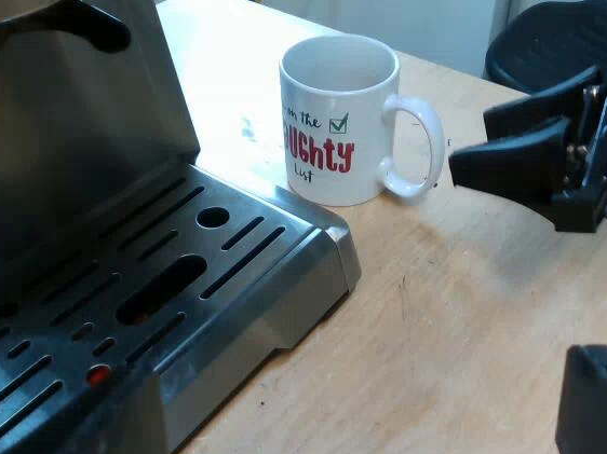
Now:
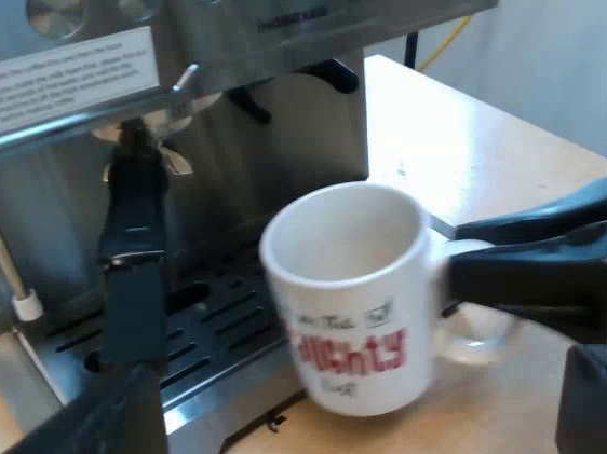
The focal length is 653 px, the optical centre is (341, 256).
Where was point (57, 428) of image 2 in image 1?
on the gripper
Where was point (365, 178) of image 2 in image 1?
[197, 152]
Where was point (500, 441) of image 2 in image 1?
out of view
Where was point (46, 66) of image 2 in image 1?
out of view
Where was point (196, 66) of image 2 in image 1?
out of view
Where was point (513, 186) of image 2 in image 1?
hidden
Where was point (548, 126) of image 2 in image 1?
[409, 47]
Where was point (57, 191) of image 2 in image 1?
out of view
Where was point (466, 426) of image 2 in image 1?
out of view
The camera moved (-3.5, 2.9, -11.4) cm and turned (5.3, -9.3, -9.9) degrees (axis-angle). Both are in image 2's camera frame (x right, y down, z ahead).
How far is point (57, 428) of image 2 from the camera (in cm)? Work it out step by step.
Same point in image 1: it moves with the camera, so can't triangulate
Depth ~ 9.1 cm
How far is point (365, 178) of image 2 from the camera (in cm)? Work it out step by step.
Same point in image 1: (197, 152)
Lens distortion: small
Without the rotation = (197, 152) rotated by (-5.3, 9.3, 9.9) degrees = (320, 201)
Shift in x = 320 - 365 = -45 px
Pixels from centre = 320 - 341 = -21 px
Depth = (focal length * move right - pixels from centre * move ahead) / shift = (653 * (-3.5) - (-21) * (-11.4)) / (-45) = (-2285.5 - 239.4) / (-45) = -2524.9 / (-45) = 56.1 cm
